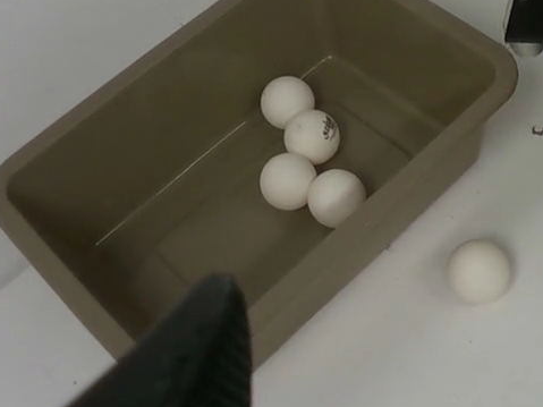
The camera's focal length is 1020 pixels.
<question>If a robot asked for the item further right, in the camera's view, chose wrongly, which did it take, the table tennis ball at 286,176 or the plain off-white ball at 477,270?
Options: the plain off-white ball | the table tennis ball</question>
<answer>the table tennis ball</answer>
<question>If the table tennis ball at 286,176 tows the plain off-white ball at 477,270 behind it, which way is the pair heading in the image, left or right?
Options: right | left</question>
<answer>left</answer>
